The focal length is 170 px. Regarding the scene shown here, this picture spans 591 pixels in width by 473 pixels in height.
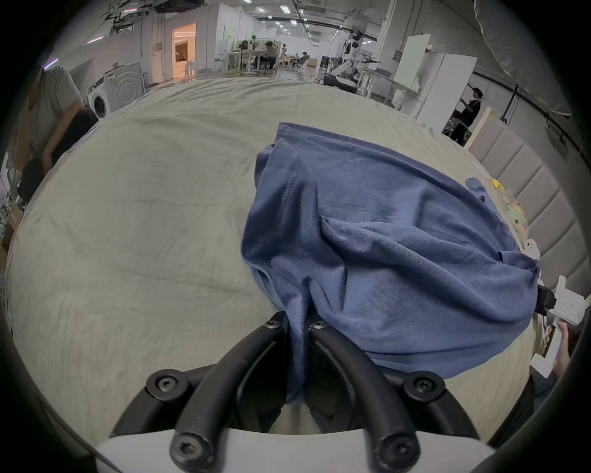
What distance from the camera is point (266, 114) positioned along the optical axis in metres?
0.24

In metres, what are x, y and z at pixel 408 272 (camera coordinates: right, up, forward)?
(0.082, -0.026, 0.110)

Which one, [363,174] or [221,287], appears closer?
[221,287]

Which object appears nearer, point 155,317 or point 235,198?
point 155,317

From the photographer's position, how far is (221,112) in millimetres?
236

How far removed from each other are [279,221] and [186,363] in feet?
0.35

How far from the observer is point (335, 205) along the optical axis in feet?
0.48

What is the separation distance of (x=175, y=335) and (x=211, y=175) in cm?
13.7

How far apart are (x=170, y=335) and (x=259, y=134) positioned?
230mm

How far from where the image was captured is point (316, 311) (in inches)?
3.91

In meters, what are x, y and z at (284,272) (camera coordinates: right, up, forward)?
(-0.007, -0.022, 0.108)

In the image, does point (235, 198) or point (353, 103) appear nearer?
point (235, 198)

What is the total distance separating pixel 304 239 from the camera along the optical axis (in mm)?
115

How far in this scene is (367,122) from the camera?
31.7 cm

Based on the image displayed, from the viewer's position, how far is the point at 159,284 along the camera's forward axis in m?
0.09

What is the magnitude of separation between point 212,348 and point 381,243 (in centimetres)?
12.5

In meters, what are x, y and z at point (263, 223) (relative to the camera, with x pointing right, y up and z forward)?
(-0.021, 0.009, 0.111)

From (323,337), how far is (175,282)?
0.314 feet

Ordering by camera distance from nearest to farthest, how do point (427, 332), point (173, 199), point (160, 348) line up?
point (160, 348)
point (427, 332)
point (173, 199)

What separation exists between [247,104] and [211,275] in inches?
13.06

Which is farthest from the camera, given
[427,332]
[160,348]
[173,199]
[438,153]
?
[438,153]

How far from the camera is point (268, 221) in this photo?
11.2cm

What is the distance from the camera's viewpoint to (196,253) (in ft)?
0.35
